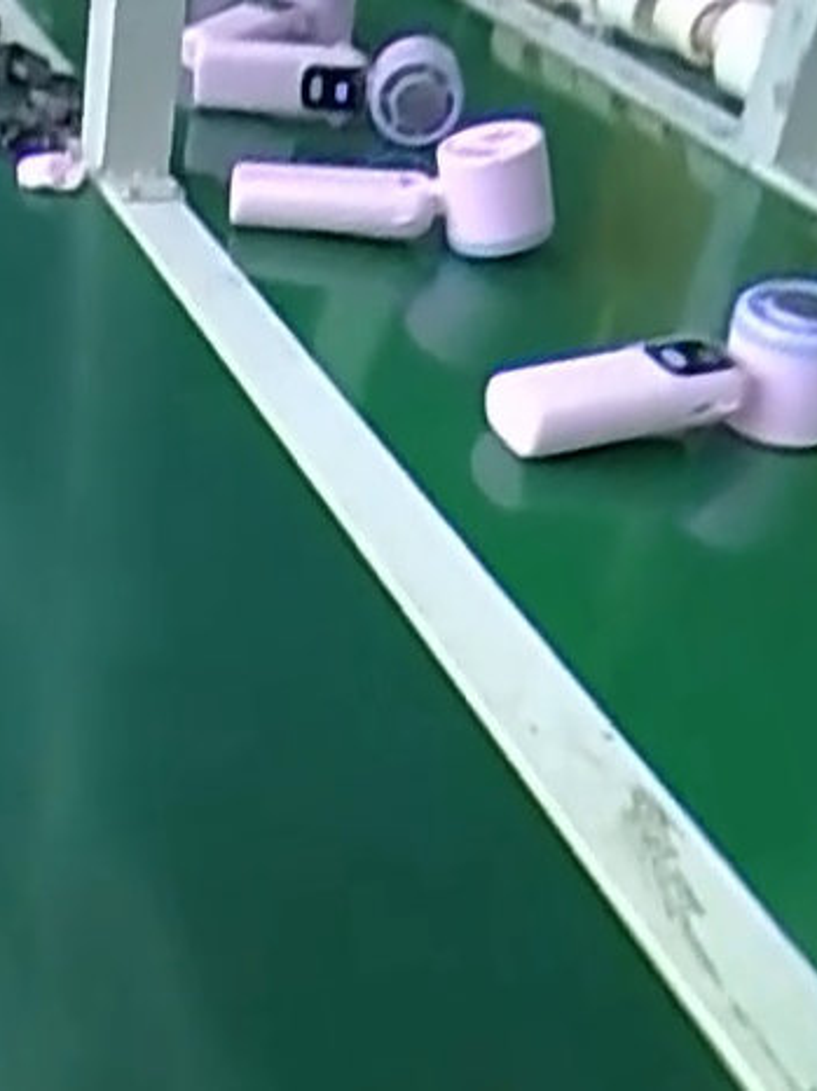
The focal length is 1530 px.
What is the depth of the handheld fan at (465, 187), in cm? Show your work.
Edges: (228, 221), (550, 168)
Actual size ≈ 16.8 cm
Size in pixels = √((550 − 228)² + (221 − 168)²) = 326 px
Depth = focal length × actual size ÷ size in pixels = 1530 × 16.8 ÷ 326 = 78.8 cm
